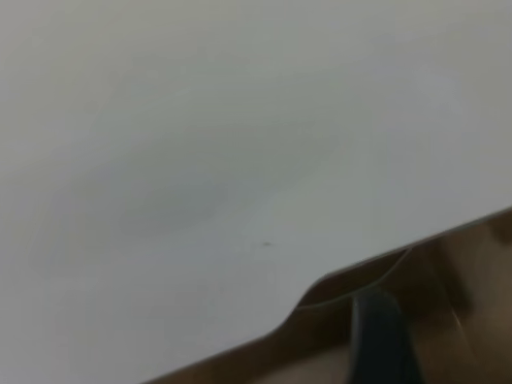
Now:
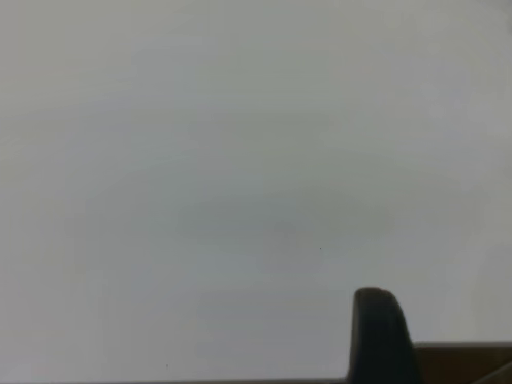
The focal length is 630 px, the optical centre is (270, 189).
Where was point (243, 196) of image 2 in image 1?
[111, 187]
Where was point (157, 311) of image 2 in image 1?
[59, 335]
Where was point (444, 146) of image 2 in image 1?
[297, 71]
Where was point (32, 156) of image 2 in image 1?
out of view
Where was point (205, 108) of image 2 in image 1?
[40, 104]
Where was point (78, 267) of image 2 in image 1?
out of view
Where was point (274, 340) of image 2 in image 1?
[189, 321]
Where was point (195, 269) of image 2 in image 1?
[86, 279]
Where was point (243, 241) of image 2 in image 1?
[126, 233]
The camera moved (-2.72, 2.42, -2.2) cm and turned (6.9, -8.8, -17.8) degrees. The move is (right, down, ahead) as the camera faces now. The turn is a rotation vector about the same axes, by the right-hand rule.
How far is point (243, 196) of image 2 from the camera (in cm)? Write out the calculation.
In image 1: (111, 187)
Lens distortion: small
Corrected for the turn = (111, 187) rotated by (-6.9, 8.8, 17.8) degrees = (206, 228)
Shift in x = 206 - 243 = -37 px
Pixels from centre = 206 - 270 = -64 px
Depth = (focal length * move right - pixels from centre * move ahead) / shift = (630 * (-2.72) - (-64) * (-2.2)) / (-37) = (-1713.6 - 140.8) / (-37) = -1854.4 / (-37) = 50.1 cm
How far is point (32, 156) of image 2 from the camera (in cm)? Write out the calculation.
In image 1: out of view, so can't triangulate
Estimated depth: about 52.3 cm
